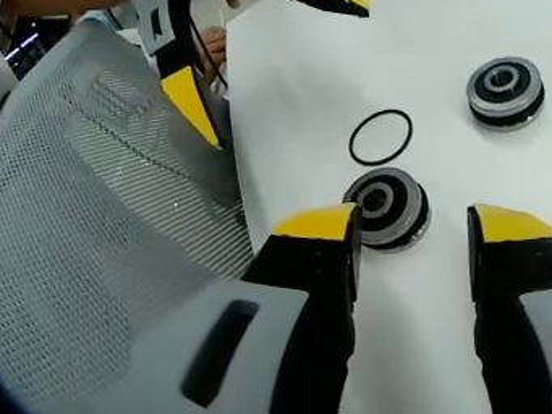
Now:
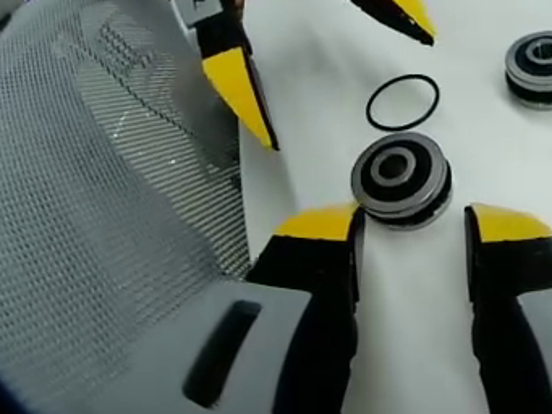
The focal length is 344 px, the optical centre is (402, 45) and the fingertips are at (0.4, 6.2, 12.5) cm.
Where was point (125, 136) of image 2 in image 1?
[125, 185]
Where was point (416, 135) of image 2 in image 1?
[393, 169]
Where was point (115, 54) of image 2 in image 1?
[112, 109]
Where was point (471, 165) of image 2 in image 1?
[448, 188]
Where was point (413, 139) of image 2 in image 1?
[391, 174]
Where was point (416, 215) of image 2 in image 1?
[398, 240]
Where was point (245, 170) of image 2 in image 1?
[246, 206]
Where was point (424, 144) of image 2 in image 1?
[400, 178]
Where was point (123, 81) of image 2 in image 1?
[118, 138]
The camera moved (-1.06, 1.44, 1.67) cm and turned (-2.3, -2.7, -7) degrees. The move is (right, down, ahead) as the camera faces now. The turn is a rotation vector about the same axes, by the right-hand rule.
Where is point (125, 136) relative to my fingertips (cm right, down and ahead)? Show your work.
Match in image 1: (125, 185)
Lens distortion: too large to triangulate
Depth ≈ 15.8 cm
Right of the camera ≈ -17.5 cm
Down from the camera ≈ 5.7 cm
Offset = (right, down, depth) − fingertips = (-17.5, 5.7, 15.8) − (0.4, 6.2, 12.5) = (-17.9, -0.5, 3.3) cm
Would closing now pinch that exact spot? no
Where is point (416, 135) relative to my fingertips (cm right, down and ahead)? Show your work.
Match in image 1: (393, 169)
Lens distortion: too large to triangulate
Depth ≈ 14.7 cm
Right of the camera = (x − centre x) × depth / focal length = (416 − 402) × 14.7 / 344 = 0.6 cm
Down from the camera = (y − centre y) × depth / focal length = (135 − 45) × 14.7 / 344 = 3.8 cm
Offset = (right, down, depth) − fingertips = (0.6, 3.8, 14.7) − (0.4, 6.2, 12.5) = (0.2, -2.4, 2.2) cm
Would closing now pinch that exact spot? no
